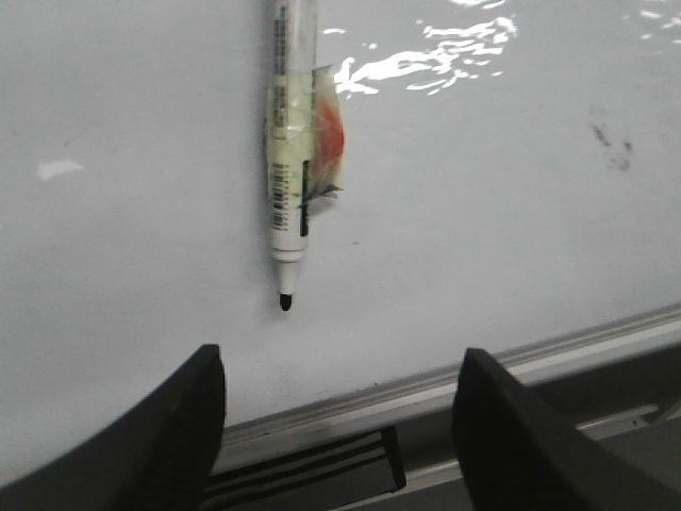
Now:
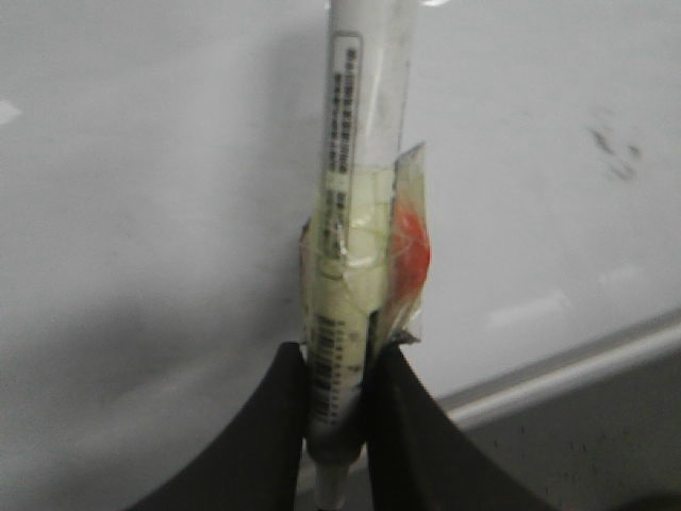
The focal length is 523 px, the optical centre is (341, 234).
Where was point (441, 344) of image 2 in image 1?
[466, 299]
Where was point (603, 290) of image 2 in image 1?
[605, 265]
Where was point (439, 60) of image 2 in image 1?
[475, 61]
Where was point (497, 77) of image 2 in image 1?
[518, 78]
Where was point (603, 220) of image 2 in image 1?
[603, 202]
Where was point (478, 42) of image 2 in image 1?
[504, 50]
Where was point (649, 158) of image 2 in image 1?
[639, 152]
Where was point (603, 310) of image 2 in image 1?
[606, 284]
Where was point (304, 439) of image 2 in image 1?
on the gripper
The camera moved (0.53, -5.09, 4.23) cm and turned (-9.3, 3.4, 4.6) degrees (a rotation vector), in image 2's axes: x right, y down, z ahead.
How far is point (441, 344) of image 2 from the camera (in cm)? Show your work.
Same point in image 1: (466, 299)
Lens distortion: small
Corrected for the turn = (466, 299) rotated by (9.3, -3.4, -4.6) degrees = (434, 205)
Parallax in y = 205 - 344 = -139 px
Pixels from centre = 205 - 234 = -29 px
Depth = (focal length * move down - pixels from centre * move ahead) / parallax = (523 * (-5.09) - (-29) * 4.23) / (-139) = (-2662.07 - (-122.67)) / (-139) = -2539.4 / (-139) = 18.3 cm
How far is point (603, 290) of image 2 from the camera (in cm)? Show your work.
Same point in image 1: (605, 265)
Lens distortion: small
Corrected for the turn = (605, 265) rotated by (9.3, -3.4, -4.6) degrees = (567, 161)
Parallax in y = 161 - 290 = -129 px
Pixels from centre = 161 - 234 = -73 px
Depth = (focal length * move down - pixels from centre * move ahead) / parallax = (523 * (-5.09) - (-73) * 4.23) / (-129) = (-2662.07 - (-308.79)) / (-129) = -2353.28 / (-129) = 18.2 cm
